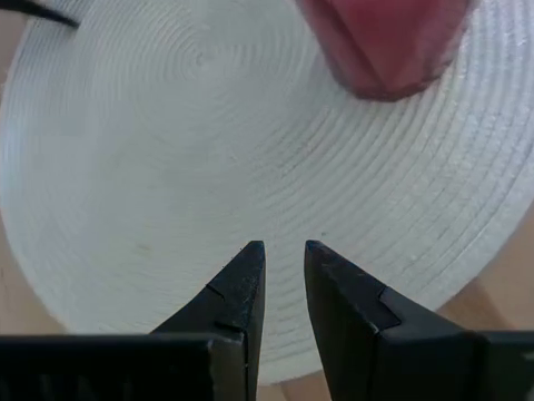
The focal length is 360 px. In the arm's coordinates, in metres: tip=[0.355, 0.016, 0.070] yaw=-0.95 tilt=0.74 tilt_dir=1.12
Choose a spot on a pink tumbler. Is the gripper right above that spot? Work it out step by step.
Pink tumbler: at (368, 55)
Going straight down, the gripper lands at: (342, 278)
Gap right in the image: about 0.024 m
Gap up in the image: about 0.090 m
Image right, in the arm's axes = (cos(yaw), sin(yaw)) = (cos(-0.95), sin(-0.95)) = (0.582, -0.813)
Image up, in the arm's axes = (-sin(yaw), cos(yaw)) = (0.813, 0.582)
Move = gap right * image right + gap up * image up = 0.024 * (0.582, -0.813) + 0.090 * (0.813, 0.582) = (0.087, 0.033) m
Goal = tip + move = (0.355, 0.016) + (0.087, 0.033) = (0.442, 0.049) m
Distance to move = sqrt(0.087^2 + 0.033^2) = 0.093 m
Lined up (within 0.02 m)? 0.093 >= 0.02, so no
